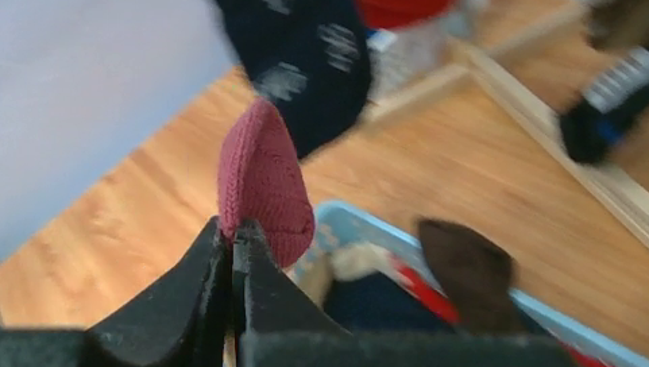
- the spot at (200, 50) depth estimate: 83.4 centimetres
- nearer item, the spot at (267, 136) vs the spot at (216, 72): the spot at (267, 136)
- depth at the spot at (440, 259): 39.1 centimetres
